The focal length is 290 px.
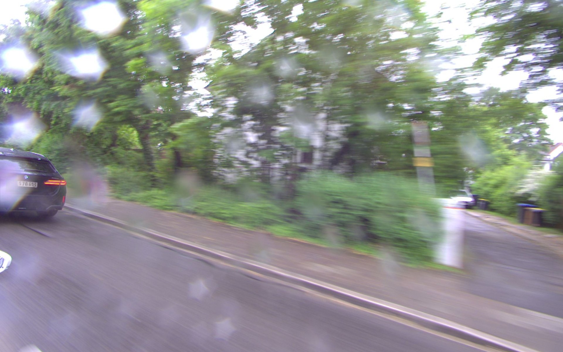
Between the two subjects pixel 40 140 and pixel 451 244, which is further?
pixel 40 140

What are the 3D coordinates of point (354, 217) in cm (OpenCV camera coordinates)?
(164, 73, 663)

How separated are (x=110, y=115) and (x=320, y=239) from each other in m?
7.96

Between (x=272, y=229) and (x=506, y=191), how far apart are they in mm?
18154

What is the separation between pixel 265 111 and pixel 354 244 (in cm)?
396

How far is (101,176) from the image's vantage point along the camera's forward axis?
12013mm

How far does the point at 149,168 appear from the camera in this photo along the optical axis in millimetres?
14519

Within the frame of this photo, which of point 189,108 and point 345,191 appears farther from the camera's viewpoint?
point 189,108

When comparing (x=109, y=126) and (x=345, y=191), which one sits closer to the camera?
(x=345, y=191)

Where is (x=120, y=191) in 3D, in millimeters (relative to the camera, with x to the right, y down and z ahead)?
(-6317, 289, 11304)

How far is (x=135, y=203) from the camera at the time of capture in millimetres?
10573

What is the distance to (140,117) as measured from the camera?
8895mm

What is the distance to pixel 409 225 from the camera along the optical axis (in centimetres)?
598

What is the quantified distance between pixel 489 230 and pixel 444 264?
9.57m

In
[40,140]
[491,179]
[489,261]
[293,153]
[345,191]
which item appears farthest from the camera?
[491,179]

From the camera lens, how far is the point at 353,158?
11032 mm

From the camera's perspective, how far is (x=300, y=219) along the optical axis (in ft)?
28.4

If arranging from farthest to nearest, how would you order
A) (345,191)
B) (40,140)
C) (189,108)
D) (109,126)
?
(40,140) → (189,108) → (109,126) → (345,191)

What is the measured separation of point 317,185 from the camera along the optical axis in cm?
709

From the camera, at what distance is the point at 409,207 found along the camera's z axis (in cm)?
597

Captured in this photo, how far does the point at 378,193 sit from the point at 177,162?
9.68 m

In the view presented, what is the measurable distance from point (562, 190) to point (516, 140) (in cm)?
1792

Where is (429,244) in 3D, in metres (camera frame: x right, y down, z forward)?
(3.09, 1.23, 6.07)
